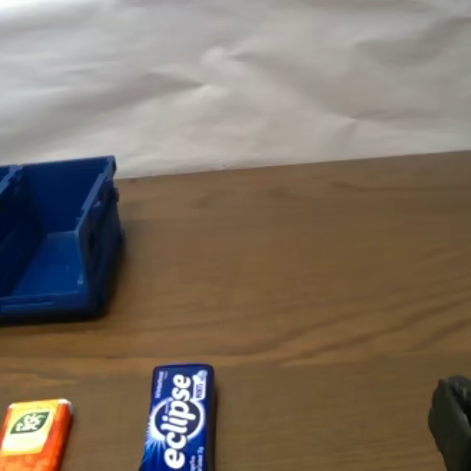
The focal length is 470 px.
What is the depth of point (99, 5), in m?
0.50
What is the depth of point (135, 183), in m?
0.61
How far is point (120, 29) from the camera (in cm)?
51.7
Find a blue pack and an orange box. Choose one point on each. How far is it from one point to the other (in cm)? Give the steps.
Blue pack: pixel (178, 461), depth ≈ 24.3 cm
Orange box: pixel (25, 464), depth ≈ 25.4 cm
Offset across the image ≈ 8.5 cm
Depth offset = 25.4 - 24.3 = 1.1 cm
Straight-line distance = √(offset across the image² + depth offset²) = √(8.5² + 1.1²) = 8.6 cm
